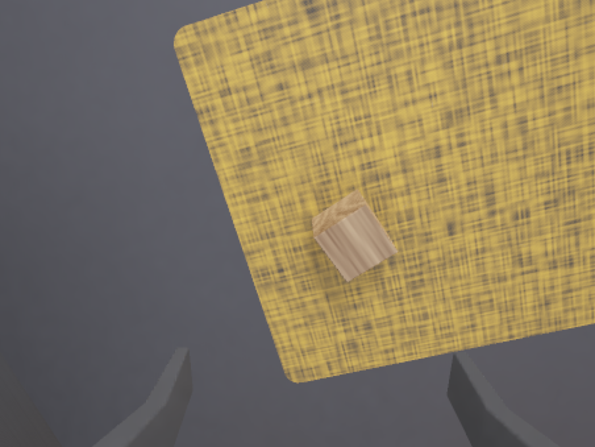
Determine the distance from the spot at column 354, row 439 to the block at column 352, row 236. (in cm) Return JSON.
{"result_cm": 19}
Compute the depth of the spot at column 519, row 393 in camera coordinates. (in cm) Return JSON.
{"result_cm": 30}
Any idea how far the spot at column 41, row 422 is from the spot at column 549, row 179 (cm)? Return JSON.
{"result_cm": 71}
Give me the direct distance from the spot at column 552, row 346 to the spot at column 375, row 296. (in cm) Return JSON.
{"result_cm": 13}
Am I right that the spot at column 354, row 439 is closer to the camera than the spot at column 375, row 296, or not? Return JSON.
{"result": false}
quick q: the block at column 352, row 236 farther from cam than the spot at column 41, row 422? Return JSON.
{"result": false}
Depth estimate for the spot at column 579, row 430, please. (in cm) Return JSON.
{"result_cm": 31}
